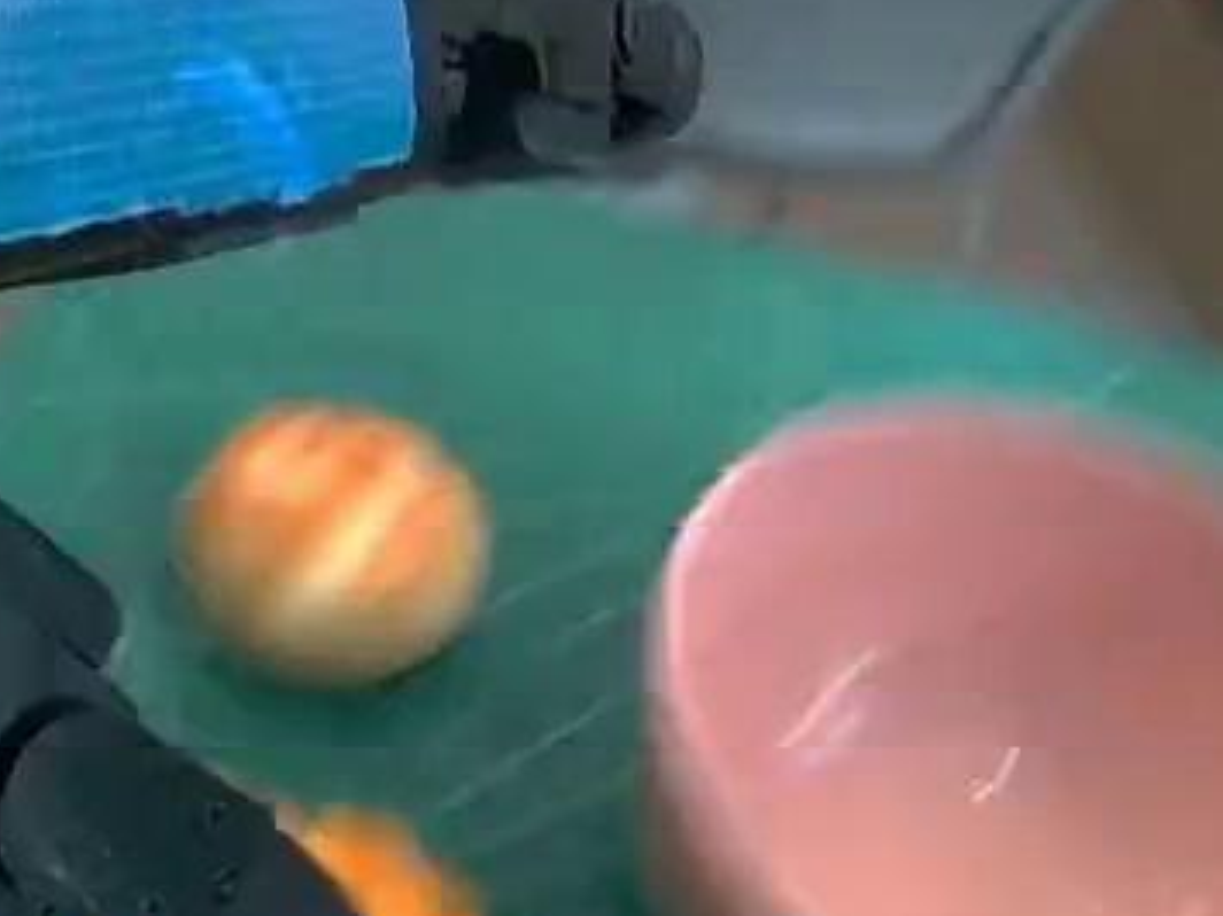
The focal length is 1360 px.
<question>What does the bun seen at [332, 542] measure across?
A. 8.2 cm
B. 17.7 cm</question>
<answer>A</answer>
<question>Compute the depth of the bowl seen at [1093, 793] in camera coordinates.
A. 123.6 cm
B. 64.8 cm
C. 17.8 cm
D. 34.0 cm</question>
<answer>D</answer>
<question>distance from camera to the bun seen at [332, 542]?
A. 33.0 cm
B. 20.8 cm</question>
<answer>A</answer>
